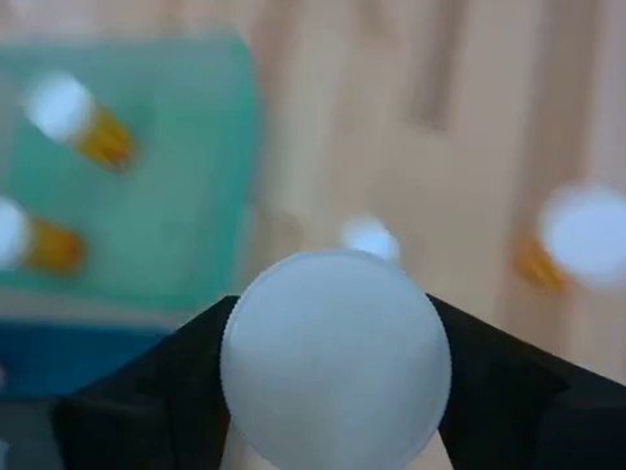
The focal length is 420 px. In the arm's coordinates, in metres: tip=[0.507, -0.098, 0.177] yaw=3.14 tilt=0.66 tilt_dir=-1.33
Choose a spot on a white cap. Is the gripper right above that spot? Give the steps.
White cap: at (335, 359)
Where the gripper would land: (323, 312)
Offset right in the image ≈ 0.004 m
Offset up in the image ≈ -0.012 m
Image right, in the arm's axes = (cos(yaw), sin(yaw)) = (cos(3.14), sin(3.14)) = (-1.000, 0.002)
Image up, in the arm's axes = (-sin(yaw), cos(yaw)) = (-0.002, -1.000)
Move = offset right * image right + offset up * image up = 0.004 * (-1.000, 0.002) + (-0.012) * (-0.002, -1.000) = (-0.004, 0.012) m
New position = tip + move = (0.507, -0.098) + (-0.004, 0.012) = (0.503, -0.086) m
Distance to move = sqrt((-0.004)^2 + 0.012^2) = 0.013 m
Lined up (within 0.02 m)? 0.013 < 0.02, so yes
